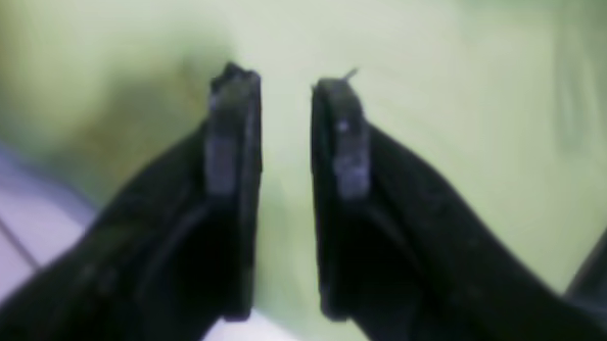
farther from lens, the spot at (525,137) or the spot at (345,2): The spot at (525,137)
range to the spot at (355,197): 0.083m
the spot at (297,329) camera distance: 0.176m
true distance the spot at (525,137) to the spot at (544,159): 0.016m
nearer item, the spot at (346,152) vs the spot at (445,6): The spot at (346,152)
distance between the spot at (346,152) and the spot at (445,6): 0.140m
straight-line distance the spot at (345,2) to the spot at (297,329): 0.106m
